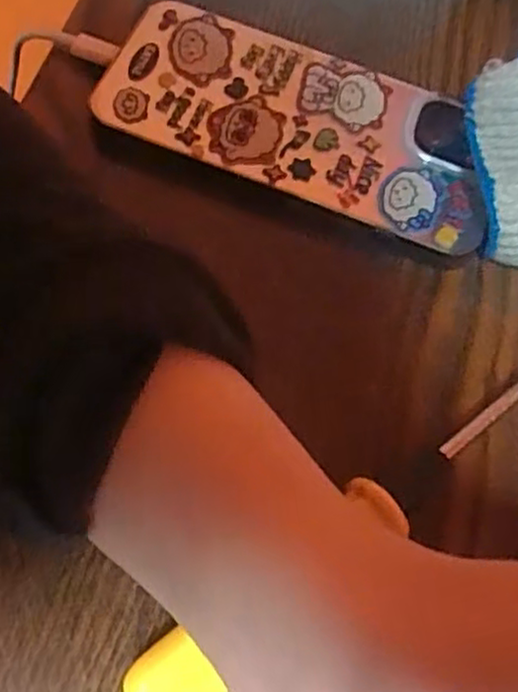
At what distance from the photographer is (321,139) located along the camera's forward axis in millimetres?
249

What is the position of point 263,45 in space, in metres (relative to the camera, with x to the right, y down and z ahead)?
(0.002, -0.113, 0.261)

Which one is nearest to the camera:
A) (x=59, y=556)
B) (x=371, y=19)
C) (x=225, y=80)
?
(x=59, y=556)

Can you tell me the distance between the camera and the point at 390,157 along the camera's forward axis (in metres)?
0.250

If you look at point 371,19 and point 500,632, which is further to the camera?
point 371,19

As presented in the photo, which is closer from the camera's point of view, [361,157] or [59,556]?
[59,556]

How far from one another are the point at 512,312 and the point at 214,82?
0.131 m

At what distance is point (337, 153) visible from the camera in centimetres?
24.8

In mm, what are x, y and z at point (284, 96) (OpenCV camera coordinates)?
(9, -90, 253)

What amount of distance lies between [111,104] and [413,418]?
14.6cm

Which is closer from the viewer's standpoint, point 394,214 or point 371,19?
point 394,214

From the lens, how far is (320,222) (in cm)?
23.9

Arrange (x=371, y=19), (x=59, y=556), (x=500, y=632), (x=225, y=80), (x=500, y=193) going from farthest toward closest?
(x=371, y=19)
(x=225, y=80)
(x=500, y=193)
(x=59, y=556)
(x=500, y=632)

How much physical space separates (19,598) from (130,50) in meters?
0.186

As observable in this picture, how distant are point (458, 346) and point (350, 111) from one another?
93 mm

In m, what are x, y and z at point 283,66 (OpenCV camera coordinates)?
(0.009, -0.104, 0.259)

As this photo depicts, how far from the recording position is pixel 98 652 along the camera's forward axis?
0.592 feet

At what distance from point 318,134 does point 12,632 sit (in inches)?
7.22

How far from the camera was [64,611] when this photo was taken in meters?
0.182

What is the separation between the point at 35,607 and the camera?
181 mm

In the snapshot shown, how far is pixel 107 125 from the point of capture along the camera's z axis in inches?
9.42

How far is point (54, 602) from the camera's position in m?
0.182

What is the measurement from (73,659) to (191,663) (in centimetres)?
3.4
